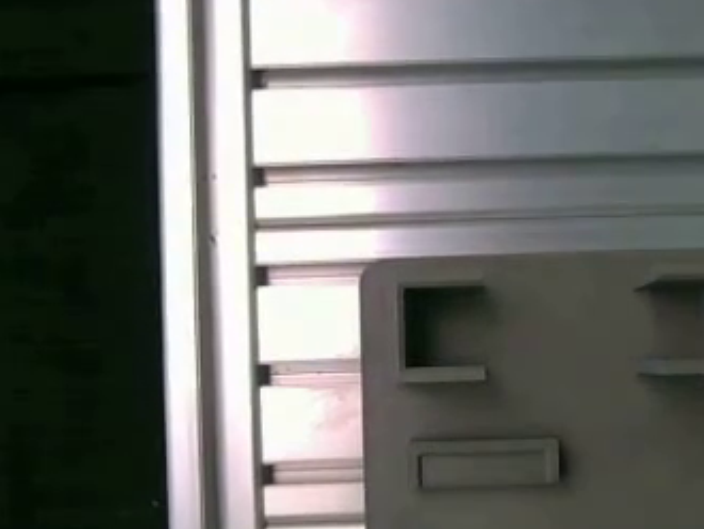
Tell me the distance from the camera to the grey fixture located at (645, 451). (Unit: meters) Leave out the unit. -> 0.317
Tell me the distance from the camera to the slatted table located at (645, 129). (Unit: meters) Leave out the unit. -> 0.337
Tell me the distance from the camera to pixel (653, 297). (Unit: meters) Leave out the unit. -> 0.323
